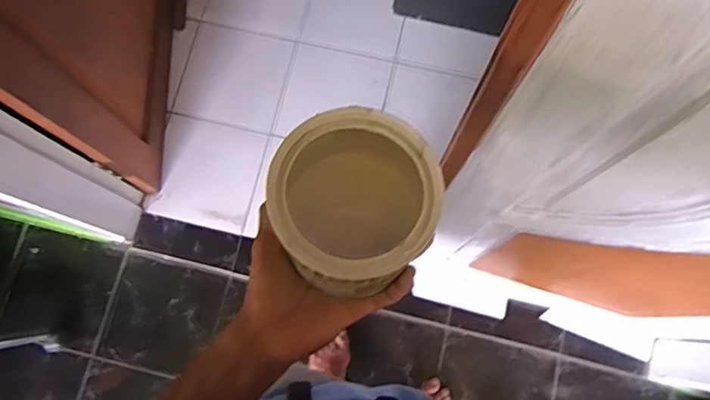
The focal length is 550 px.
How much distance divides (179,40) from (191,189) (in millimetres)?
471

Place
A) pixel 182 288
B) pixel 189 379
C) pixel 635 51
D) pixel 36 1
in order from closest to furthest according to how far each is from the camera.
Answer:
1. pixel 635 51
2. pixel 189 379
3. pixel 36 1
4. pixel 182 288

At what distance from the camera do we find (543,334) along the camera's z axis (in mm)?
1457

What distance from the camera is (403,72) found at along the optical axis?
5.313ft

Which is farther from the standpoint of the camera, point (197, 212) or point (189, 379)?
point (197, 212)

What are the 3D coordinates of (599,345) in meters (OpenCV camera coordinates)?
(0.641, 0.381, 1.450)

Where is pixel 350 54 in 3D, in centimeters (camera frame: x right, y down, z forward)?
(-1.2, -43.1, 163.9)

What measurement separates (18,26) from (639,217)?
3.493 feet

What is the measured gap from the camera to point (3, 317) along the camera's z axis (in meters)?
1.58

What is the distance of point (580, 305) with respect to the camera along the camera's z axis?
146.8cm

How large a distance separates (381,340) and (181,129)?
2.731 feet

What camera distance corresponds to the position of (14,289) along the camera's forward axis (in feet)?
5.29

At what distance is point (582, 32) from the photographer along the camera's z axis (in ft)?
1.11

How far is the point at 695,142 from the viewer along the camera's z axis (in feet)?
1.42

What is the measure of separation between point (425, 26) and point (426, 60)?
10.6 centimetres

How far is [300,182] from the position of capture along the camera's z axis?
432 mm

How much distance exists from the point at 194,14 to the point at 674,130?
1.64 metres

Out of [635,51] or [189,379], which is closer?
[635,51]

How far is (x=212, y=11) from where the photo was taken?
1.81 m

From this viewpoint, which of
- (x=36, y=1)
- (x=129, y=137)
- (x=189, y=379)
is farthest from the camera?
(x=129, y=137)

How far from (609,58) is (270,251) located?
271 millimetres

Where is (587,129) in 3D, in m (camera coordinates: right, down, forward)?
(0.193, -0.058, 0.460)

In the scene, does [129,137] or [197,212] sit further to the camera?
[197,212]
